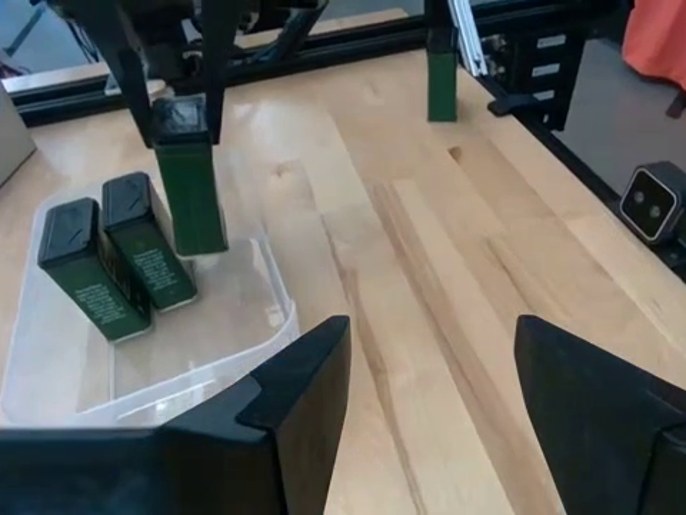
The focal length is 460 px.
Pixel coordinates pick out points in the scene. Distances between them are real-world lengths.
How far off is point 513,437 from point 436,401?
4.8 centimetres

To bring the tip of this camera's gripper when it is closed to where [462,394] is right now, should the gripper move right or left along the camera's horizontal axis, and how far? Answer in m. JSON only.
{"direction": "right", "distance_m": 0.052}

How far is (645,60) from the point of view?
6.939 feet

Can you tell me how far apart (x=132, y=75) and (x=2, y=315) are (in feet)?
0.800

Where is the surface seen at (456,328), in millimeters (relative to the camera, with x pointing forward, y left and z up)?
(309, -78, -48)

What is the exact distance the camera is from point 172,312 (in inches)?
14.03

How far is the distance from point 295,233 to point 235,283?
67mm

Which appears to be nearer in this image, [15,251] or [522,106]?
[15,251]

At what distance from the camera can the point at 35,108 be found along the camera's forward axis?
605 millimetres

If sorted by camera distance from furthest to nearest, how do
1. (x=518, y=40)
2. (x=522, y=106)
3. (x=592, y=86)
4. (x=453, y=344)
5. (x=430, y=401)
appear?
1. (x=592, y=86)
2. (x=518, y=40)
3. (x=522, y=106)
4. (x=453, y=344)
5. (x=430, y=401)

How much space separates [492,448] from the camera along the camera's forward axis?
24.9 centimetres

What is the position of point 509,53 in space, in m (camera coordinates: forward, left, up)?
(0.675, -0.251, 0.306)

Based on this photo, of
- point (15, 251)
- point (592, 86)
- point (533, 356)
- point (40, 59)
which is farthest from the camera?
point (40, 59)

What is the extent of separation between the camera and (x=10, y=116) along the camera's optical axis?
1.748ft

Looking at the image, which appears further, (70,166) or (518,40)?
(518,40)

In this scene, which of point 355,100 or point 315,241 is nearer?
point 315,241

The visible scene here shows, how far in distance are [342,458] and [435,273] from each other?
0.150m

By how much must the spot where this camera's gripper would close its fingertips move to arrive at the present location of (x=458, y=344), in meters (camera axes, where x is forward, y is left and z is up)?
(0.193, -0.056, -0.037)

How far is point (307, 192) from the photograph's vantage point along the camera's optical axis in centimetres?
44.2

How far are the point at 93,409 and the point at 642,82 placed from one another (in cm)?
270.8

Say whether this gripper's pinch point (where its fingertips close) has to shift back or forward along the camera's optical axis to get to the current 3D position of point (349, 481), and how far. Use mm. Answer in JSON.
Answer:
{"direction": "forward", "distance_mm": 142}

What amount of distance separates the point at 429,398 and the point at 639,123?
7.289 ft

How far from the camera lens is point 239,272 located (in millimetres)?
376

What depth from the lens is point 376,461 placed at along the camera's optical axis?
0.255 m

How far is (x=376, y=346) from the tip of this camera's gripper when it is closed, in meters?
0.204

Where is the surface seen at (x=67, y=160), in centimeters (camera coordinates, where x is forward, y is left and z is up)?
(54.0, 30.1, 10.6)

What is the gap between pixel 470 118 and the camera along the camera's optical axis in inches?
19.60
